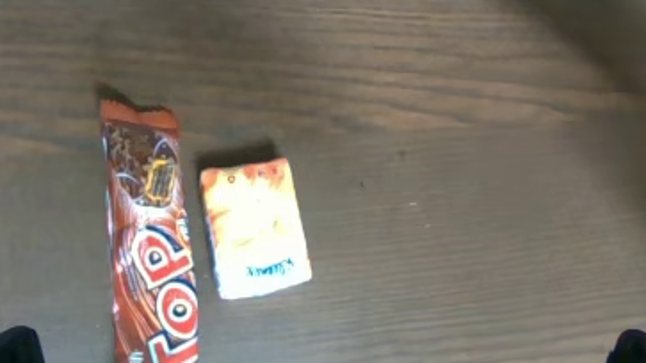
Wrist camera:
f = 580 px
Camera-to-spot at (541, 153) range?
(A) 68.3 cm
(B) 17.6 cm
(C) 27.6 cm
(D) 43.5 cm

D

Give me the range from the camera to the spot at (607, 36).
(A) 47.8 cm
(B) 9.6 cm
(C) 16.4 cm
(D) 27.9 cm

A

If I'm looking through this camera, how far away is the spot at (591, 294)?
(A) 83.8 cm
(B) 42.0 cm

B

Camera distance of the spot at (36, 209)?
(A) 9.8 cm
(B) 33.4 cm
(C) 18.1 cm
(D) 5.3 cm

B

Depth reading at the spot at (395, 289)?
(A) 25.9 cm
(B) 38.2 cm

B

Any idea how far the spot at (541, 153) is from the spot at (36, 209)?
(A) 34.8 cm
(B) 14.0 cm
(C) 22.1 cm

A

